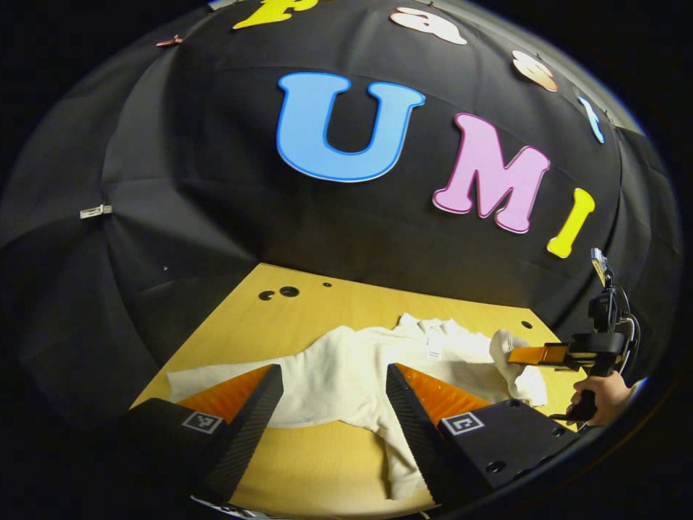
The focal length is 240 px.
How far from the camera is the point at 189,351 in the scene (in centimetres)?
33.5

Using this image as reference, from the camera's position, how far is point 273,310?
521mm

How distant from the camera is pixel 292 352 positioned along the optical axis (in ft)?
1.332

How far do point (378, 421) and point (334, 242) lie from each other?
19.69 inches

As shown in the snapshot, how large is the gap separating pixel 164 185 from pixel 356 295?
667 millimetres

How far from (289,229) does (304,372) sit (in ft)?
1.365

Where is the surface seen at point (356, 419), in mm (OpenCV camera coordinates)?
(19, 261, 261)

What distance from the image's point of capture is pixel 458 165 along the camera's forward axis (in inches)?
18.97

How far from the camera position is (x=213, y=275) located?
0.633 m

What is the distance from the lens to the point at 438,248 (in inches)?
24.53

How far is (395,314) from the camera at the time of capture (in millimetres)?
599

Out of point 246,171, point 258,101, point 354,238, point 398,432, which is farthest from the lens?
point 354,238

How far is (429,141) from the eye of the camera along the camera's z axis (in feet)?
1.501

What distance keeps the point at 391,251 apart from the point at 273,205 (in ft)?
1.152

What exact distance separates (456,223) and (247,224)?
0.578 m

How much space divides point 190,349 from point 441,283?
0.710 metres

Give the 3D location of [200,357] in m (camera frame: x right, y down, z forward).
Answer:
(-0.269, 0.205, 0.329)

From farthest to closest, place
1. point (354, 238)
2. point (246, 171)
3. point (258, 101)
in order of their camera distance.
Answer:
point (354, 238) > point (246, 171) > point (258, 101)

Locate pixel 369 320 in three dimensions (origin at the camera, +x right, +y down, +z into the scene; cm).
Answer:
(5.8, 17.0, 55.5)

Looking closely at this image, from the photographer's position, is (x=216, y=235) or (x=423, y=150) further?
(x=216, y=235)

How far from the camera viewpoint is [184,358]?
0.313 m

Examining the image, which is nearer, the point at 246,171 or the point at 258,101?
the point at 258,101
